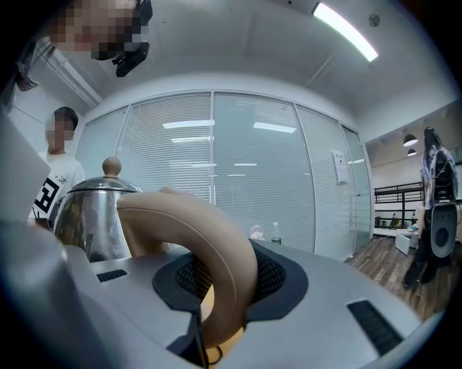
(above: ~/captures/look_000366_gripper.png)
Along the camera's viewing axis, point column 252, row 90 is 1.105 m out.
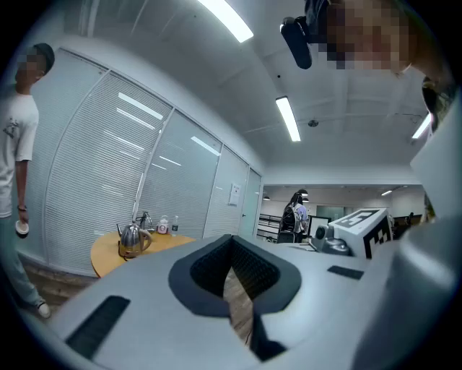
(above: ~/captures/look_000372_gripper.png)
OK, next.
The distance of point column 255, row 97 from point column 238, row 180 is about 1.994 m.
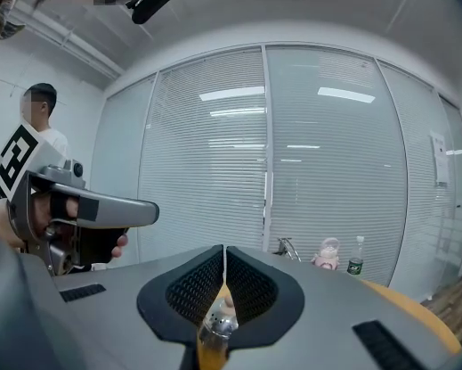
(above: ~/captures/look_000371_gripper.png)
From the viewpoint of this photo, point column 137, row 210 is 0.104 m away.
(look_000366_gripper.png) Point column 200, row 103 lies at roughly 1.008 m from the camera.
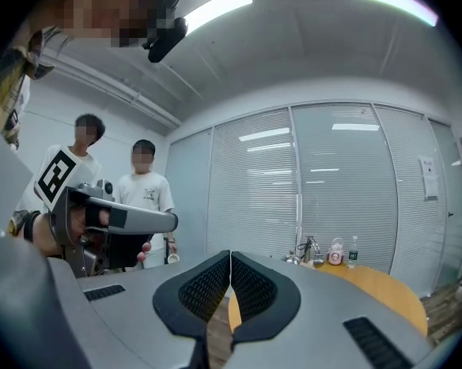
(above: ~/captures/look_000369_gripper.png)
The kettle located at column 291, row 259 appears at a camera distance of 0.451 m.
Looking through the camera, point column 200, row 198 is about 1.557 m away.
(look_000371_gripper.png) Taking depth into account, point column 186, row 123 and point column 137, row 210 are 0.997 m apart.
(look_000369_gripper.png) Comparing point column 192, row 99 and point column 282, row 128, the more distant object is point column 192, row 99.
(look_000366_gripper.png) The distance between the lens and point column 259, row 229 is 0.684 m.
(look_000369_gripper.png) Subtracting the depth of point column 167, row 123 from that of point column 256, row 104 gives -0.573 m.
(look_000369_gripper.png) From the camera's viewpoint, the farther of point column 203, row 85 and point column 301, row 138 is point column 203, row 85.
